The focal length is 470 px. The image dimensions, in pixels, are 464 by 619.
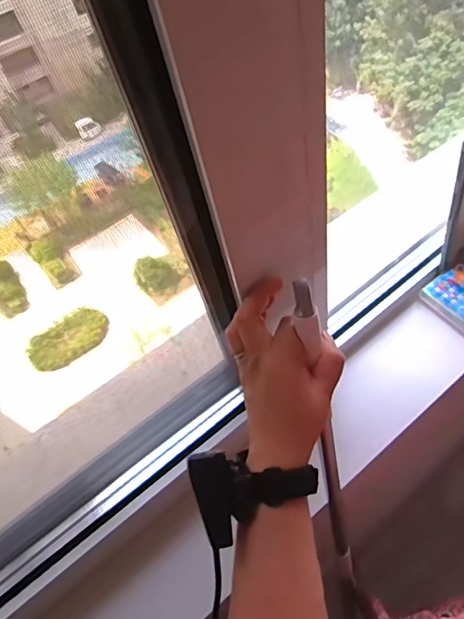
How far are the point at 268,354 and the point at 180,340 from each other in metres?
0.426

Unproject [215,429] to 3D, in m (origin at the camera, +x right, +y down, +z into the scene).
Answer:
(-0.019, 0.149, 0.585)

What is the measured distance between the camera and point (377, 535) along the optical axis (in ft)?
6.501

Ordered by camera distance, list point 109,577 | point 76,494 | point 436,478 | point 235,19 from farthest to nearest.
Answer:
point 436,478, point 109,577, point 76,494, point 235,19

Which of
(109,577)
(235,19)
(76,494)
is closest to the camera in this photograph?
(235,19)

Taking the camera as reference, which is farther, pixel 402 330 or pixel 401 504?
pixel 401 504

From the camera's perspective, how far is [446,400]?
1.754 m

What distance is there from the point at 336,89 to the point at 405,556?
6.419 feet

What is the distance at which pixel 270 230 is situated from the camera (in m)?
0.366

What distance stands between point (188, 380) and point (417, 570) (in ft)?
5.841

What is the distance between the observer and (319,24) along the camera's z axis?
0.285 m

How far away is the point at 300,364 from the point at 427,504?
1.880 metres

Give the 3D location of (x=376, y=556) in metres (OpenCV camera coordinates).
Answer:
(0.634, 1.077, 1.975)

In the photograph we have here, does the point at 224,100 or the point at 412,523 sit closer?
the point at 224,100

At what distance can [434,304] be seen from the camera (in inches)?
26.50

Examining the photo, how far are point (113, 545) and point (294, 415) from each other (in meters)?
0.496

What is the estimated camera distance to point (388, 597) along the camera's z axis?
1946mm

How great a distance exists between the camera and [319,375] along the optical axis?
38.5 cm

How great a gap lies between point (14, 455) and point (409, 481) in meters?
1.668

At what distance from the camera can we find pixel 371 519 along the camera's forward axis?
1981mm

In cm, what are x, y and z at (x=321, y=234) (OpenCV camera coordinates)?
(8.6, -7.1, 43.6)

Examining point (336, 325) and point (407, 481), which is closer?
point (336, 325)

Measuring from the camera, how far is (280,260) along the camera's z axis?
15.54 inches
